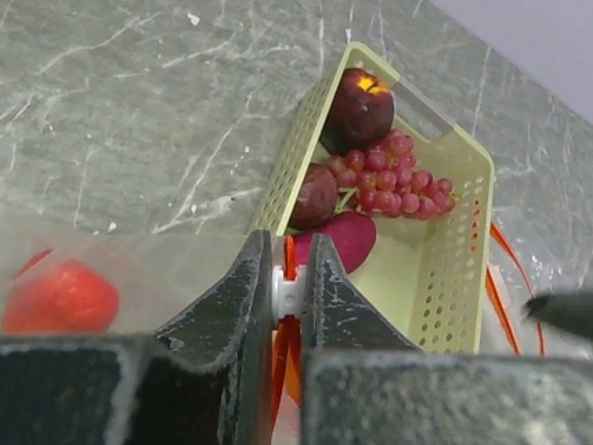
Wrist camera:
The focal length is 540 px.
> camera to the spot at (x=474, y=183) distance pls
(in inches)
22.1
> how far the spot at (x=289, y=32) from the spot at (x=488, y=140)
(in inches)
13.0
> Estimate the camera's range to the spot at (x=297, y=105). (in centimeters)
54.2
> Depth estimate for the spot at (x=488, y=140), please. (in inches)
28.8
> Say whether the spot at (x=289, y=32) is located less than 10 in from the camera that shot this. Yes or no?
no
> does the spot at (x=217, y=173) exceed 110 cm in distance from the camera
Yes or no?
no
